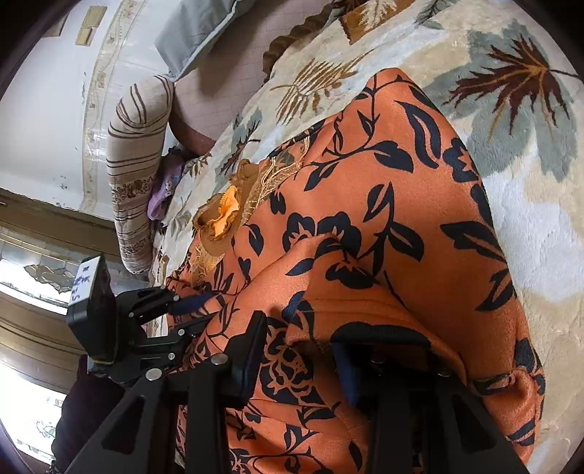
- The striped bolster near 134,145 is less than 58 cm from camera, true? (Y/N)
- Y
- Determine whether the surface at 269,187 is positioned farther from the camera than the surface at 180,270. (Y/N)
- N
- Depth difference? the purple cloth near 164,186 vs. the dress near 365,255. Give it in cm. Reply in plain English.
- Roughly 40.8 cm farther from the camera.
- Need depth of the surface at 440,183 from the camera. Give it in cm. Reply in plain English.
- Estimated at 8.2 cm.
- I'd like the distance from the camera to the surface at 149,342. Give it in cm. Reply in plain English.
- Depth: 17.6 cm.
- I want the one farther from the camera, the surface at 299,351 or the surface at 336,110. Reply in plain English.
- That would be the surface at 336,110.
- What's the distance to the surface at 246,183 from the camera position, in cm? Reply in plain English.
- Maybe 23.3 cm.
